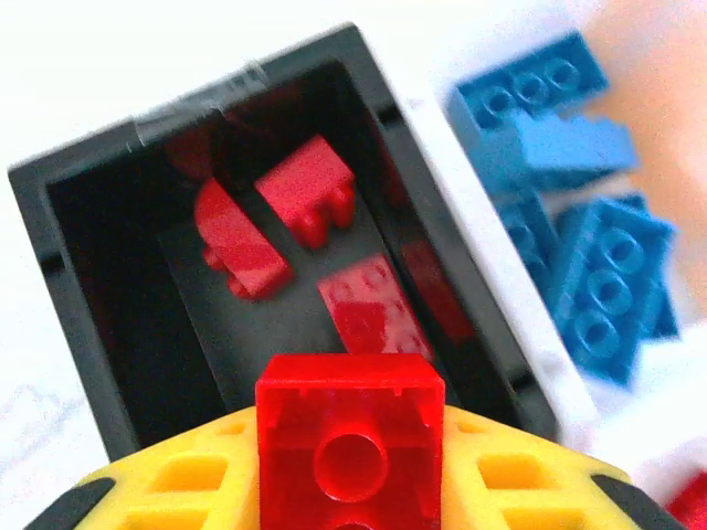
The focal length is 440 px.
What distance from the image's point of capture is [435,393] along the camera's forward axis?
69 millimetres

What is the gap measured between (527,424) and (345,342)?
78 millimetres

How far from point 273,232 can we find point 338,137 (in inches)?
2.27

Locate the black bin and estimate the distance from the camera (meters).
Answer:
[66,276], 0.128 meters

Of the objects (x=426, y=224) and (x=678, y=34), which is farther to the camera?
(x=678, y=34)

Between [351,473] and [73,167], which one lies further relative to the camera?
[73,167]

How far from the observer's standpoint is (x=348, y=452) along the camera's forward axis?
7.0cm

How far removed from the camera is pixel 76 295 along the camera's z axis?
0.419 ft

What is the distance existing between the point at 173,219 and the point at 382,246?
96mm

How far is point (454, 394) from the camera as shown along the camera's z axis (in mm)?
189

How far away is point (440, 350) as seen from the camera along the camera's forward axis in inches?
7.17

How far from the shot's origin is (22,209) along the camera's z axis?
0.13 meters

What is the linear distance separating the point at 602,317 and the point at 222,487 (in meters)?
0.14

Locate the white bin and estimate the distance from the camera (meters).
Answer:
[492,248], 0.128 meters

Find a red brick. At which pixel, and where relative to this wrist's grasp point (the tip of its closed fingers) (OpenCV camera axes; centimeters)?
(350, 436), offset (0.0, -0.8, -2.3)

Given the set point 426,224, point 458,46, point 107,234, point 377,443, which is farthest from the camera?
point 458,46

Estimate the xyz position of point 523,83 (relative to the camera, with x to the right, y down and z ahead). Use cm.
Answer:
(7.8, -8.2, 19.2)

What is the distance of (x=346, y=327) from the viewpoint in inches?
7.09

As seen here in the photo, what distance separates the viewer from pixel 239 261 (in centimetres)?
17.3

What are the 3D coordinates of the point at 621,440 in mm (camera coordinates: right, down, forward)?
(125, 79, 195)
